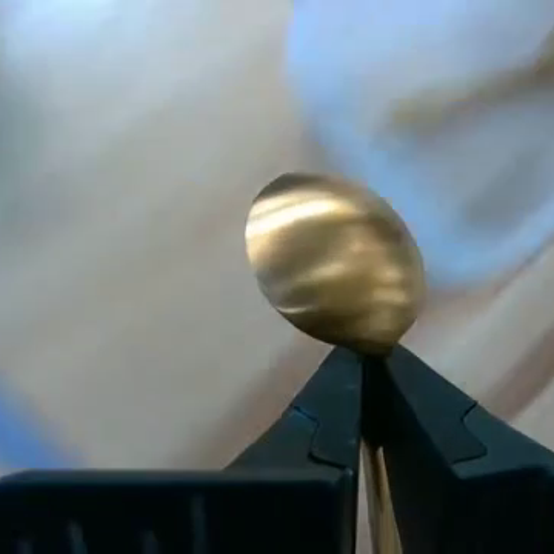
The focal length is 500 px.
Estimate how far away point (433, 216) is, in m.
0.236
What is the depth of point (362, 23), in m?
0.264
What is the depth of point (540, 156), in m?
0.253
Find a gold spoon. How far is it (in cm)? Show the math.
Pixel: (334, 262)
Edges: (300, 328), (369, 191)
Size in pixels = √((369 - 300)² + (328 - 191)²) = 153 px
Actual size ≈ 2.8 cm
Depth = focal length × actual size / size in pixels = 500 × 2.8 / 153 = 9.2 cm
